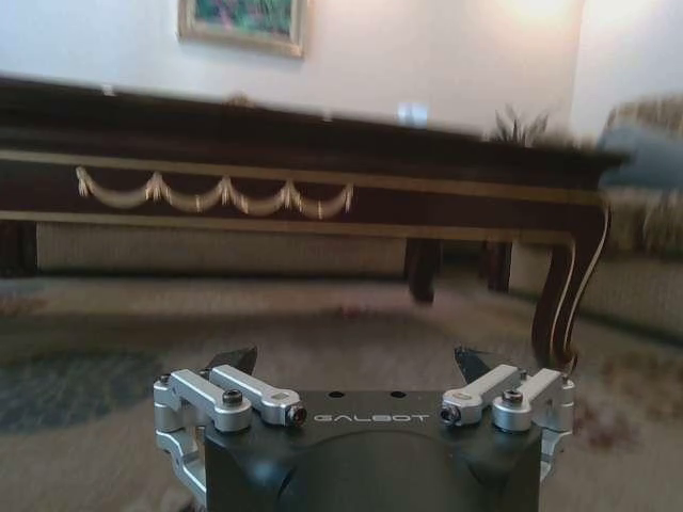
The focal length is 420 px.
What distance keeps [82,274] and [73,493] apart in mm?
1535

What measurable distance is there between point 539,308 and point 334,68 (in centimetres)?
241.7

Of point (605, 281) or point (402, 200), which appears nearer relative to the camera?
point (402, 200)

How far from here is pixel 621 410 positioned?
0.79 m

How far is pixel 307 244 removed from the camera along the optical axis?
201.5cm

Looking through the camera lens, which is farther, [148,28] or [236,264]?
[148,28]

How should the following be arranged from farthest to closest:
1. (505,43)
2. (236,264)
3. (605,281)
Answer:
1. (505,43)
2. (236,264)
3. (605,281)

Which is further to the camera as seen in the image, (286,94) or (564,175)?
(286,94)

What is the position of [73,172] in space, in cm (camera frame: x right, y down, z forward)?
(-41.5, -13.8, 65.2)

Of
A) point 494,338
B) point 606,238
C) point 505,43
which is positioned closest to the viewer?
point 606,238

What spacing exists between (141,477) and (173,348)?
50.4 centimetres

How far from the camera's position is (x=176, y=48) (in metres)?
2.61

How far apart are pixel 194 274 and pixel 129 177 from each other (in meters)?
1.31

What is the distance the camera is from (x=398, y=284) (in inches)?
82.50

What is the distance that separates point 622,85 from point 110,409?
3664 mm

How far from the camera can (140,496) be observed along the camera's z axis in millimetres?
492

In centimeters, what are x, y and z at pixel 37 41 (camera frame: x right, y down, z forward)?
(-174.0, -127.7, 241.4)

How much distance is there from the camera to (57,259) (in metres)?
1.74

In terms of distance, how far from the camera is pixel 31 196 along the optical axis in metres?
0.64

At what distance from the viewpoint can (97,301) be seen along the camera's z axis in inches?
56.09

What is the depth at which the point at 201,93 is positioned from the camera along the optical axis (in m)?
2.63

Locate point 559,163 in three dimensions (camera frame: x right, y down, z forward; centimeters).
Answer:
(46.8, -20.2, 87.0)

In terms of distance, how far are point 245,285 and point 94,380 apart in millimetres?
1068
